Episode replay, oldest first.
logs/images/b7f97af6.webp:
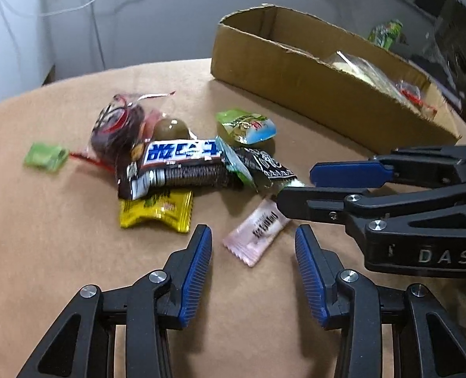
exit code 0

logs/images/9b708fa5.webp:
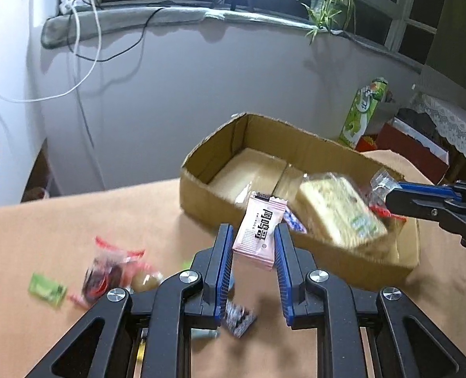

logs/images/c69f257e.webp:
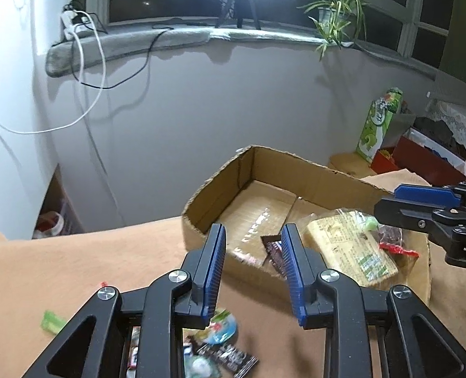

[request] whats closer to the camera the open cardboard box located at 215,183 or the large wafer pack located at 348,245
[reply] The large wafer pack
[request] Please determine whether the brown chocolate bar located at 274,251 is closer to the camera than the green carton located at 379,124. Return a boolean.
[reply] True
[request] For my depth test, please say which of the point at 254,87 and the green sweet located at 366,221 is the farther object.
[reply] The point at 254,87
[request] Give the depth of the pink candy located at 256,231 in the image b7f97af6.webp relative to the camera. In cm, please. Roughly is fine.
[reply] 14 centimetres
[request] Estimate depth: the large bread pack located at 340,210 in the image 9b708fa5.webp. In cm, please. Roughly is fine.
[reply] 24 centimetres
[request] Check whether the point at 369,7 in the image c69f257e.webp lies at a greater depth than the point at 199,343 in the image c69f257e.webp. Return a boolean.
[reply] True
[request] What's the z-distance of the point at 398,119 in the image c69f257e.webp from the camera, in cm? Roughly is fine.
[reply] 73 centimetres
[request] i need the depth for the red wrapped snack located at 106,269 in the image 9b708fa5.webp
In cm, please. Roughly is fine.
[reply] 17 centimetres
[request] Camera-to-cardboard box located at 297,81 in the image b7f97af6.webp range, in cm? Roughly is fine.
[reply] 18 centimetres
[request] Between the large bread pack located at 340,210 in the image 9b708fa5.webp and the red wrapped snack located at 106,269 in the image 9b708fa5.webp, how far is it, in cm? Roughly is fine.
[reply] 23 centimetres
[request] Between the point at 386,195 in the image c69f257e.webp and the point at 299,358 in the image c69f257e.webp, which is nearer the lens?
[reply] The point at 299,358 in the image c69f257e.webp
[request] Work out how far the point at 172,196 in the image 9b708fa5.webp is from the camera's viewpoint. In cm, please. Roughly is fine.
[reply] 28 centimetres
